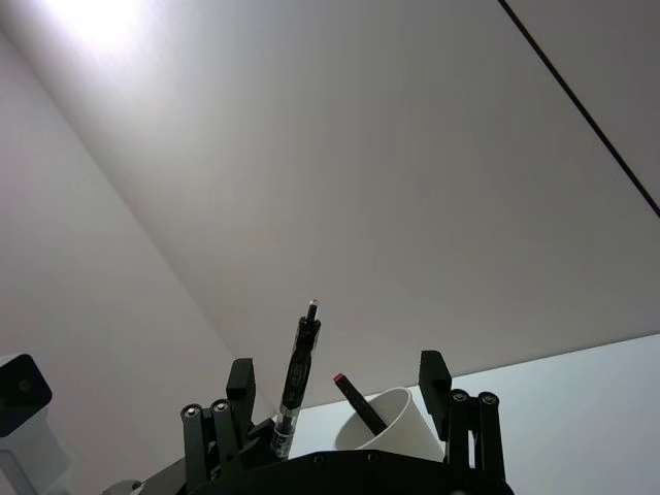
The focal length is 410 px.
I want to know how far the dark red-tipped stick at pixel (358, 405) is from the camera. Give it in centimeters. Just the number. 40.5
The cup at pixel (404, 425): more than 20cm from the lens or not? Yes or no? yes
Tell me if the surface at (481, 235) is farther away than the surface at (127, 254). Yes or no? no
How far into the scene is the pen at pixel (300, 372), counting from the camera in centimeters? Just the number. 20.9
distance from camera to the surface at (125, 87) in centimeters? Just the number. 79.9
